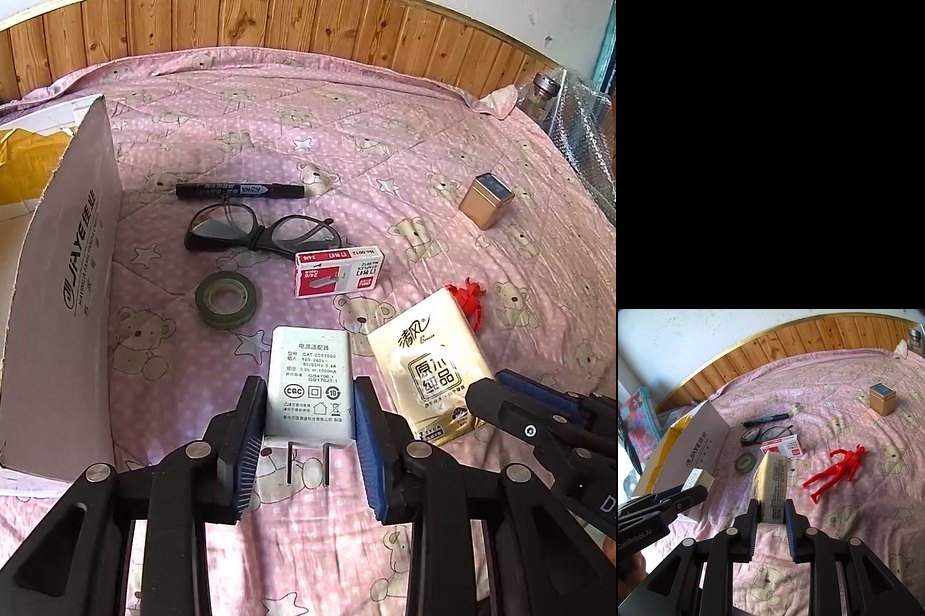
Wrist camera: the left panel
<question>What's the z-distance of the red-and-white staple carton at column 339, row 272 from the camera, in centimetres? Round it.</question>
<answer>Looks like 26 cm.</answer>
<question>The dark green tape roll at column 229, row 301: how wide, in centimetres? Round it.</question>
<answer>Around 5 cm across.</answer>
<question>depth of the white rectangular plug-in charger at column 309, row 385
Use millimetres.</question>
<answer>The depth is 111 mm.</answer>
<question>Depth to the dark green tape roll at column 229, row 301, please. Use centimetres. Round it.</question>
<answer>Its depth is about 25 cm.</answer>
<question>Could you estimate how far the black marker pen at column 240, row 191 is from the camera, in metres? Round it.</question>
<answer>That's 0.33 m.</answer>
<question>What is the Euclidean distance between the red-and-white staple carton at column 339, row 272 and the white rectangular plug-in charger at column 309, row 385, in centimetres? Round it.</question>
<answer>Straight line: 16 cm.</answer>
